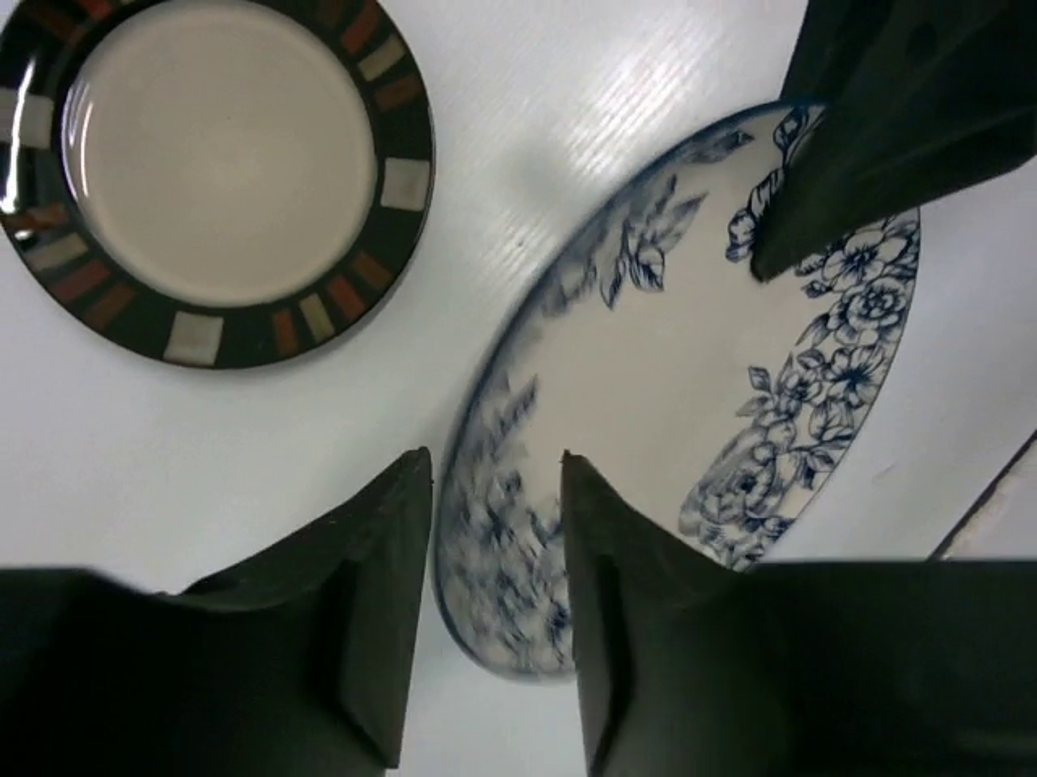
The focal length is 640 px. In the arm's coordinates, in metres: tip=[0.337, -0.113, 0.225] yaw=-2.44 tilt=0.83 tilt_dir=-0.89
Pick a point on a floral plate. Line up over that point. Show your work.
Floral plate: pixel (715, 389)
Going straight down, the gripper lands at: (498, 454)
Error right in the image: about 0.080 m
Error up in the image: about 0.015 m
Image right, in the arm's axes = (cos(yaw), sin(yaw)) = (cos(-2.44), sin(-2.44)) = (-0.764, -0.645)
Image up, in the arm's axes = (-sin(yaw), cos(yaw)) = (0.645, -0.764)
Move = error right * image right + error up * image up = 0.080 * (-0.764, -0.645) + 0.015 * (0.645, -0.764) = (-0.051, -0.063) m
Goal = tip + move = (0.337, -0.113) + (-0.051, -0.063) = (0.286, -0.176) m
Length of the move = sqrt((-0.051)^2 + (-0.063)^2) = 0.081 m
Lined up already (within 0.02 m)? 0.081 >= 0.02, so no
